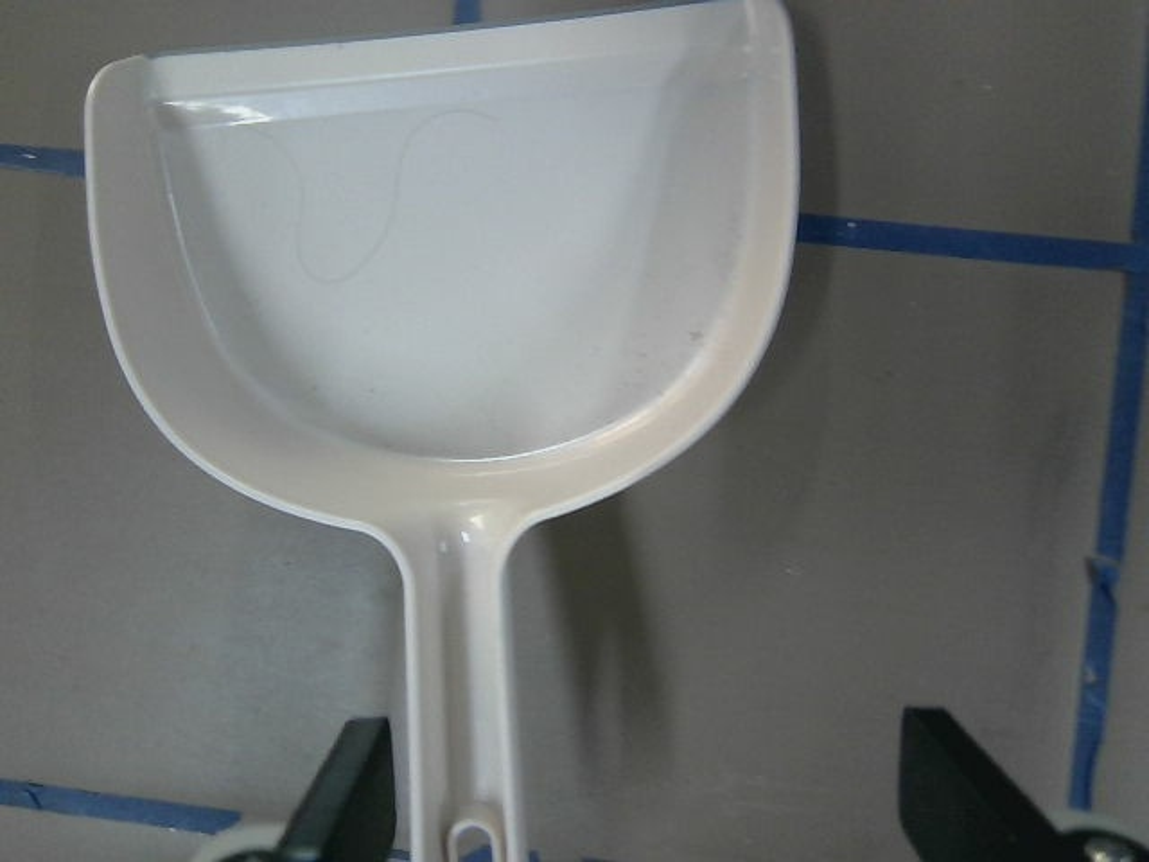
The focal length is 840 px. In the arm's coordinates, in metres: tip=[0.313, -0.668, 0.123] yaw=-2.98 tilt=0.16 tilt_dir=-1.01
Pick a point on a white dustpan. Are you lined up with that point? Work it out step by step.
White dustpan: at (437, 286)
Going straight down, the gripper lands at: (638, 612)
Gap right in the picture: about -0.065 m
Gap up in the picture: about 0.113 m
Picture right, in the arm's axes = (cos(yaw), sin(yaw)) = (cos(-2.98), sin(-2.98)) = (-0.987, -0.161)
Picture up, in the arm's axes = (-sin(yaw), cos(yaw)) = (0.161, -0.987)
Move = gap right * picture right + gap up * picture up = -0.065 * (-0.987, -0.161) + 0.113 * (0.161, -0.987) = (0.082, -0.101) m
New position = tip + move = (0.313, -0.668) + (0.082, -0.101) = (0.395, -0.769) m
Distance to move = sqrt(0.082^2 + (-0.101)^2) = 0.130 m
Lined up (within 0.02 m)? 0.130 >= 0.02, so no
